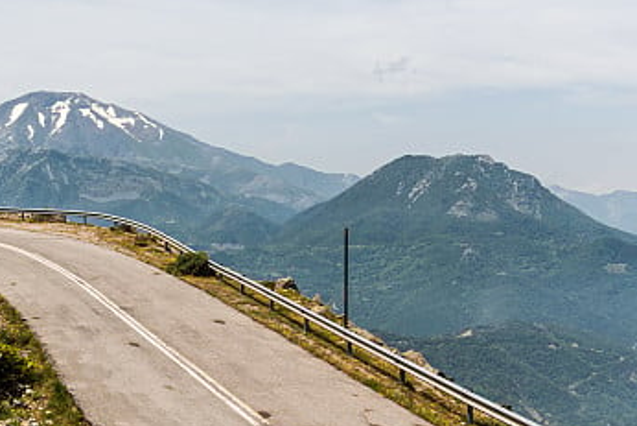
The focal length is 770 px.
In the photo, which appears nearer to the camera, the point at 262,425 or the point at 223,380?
the point at 262,425

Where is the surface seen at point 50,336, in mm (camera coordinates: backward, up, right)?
(-23320, -3809, -8115)

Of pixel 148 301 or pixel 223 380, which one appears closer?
pixel 223 380

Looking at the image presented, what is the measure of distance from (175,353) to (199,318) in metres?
4.39

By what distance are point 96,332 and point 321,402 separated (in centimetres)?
857

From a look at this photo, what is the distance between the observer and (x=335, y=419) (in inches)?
717

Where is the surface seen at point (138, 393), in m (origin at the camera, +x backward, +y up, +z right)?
(-19.15, -4.59, -4.51)

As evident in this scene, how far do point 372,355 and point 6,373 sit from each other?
19.4 m

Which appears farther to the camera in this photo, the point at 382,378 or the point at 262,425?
the point at 382,378

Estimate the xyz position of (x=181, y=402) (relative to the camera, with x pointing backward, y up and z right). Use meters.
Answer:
(-18.74, -4.73, -3.38)

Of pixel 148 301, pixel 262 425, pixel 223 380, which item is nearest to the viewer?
pixel 262 425

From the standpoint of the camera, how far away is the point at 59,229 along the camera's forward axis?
48276 millimetres

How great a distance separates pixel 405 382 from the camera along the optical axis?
21949 mm

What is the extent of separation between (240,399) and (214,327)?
23.9 feet

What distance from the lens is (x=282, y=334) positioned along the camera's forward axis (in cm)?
2625

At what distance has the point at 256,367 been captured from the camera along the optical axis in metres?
22.1

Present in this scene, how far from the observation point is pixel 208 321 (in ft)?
88.2

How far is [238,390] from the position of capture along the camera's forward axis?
65.3ft

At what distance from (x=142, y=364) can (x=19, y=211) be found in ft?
129

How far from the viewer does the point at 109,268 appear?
34786 mm

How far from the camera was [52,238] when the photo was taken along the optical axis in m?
43.0

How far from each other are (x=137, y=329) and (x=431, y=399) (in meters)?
10.0

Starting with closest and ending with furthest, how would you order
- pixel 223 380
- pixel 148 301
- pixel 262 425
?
pixel 262 425 < pixel 223 380 < pixel 148 301
